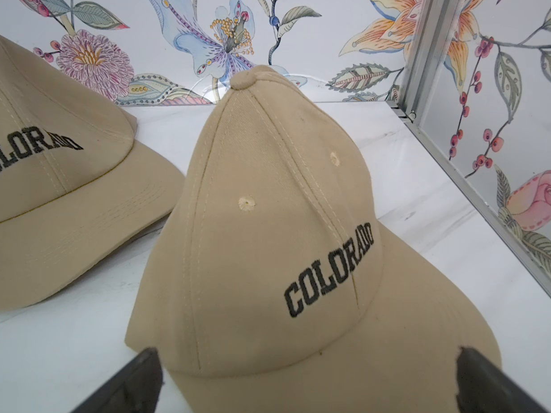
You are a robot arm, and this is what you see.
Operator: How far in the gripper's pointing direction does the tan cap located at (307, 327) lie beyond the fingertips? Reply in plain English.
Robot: About 0.053 m, forward only.
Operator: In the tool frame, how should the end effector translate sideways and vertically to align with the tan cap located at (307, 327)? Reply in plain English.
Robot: It's 0.001 m left and 0.043 m down.
